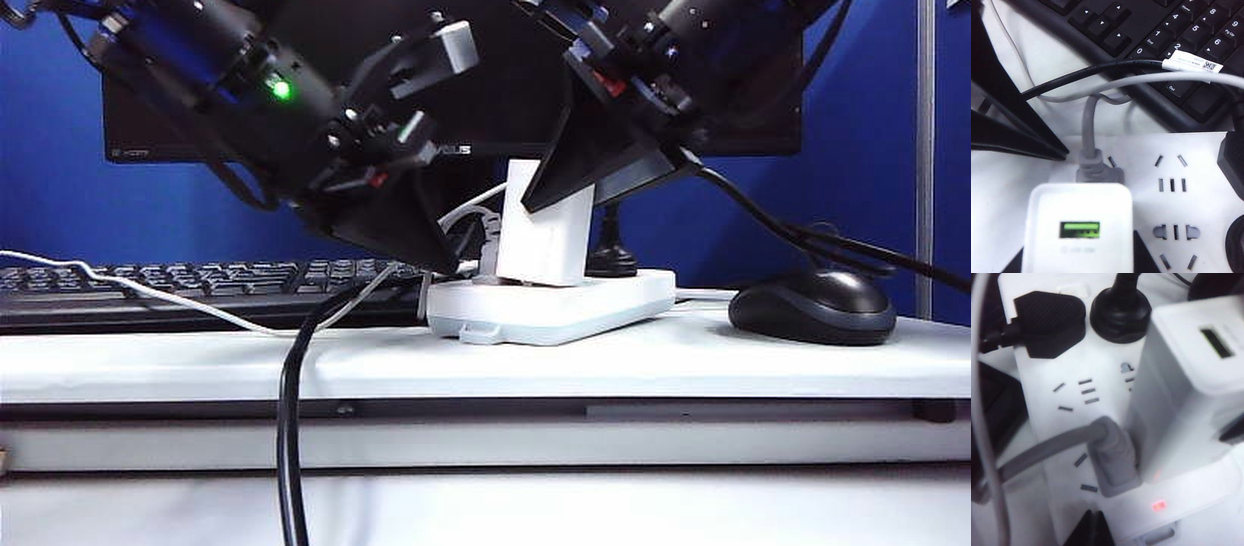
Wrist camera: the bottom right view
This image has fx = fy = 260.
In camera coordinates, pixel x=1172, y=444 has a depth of 8.1 centimetres.
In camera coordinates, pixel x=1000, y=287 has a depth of 17.6 centimetres.
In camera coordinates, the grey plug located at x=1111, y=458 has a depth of 9.4 centimetres.
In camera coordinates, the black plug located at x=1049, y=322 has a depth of 13.9 centimetres.
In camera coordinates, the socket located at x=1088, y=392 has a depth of 14.1 centimetres.
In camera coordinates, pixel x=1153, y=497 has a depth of 11.6 centimetres.
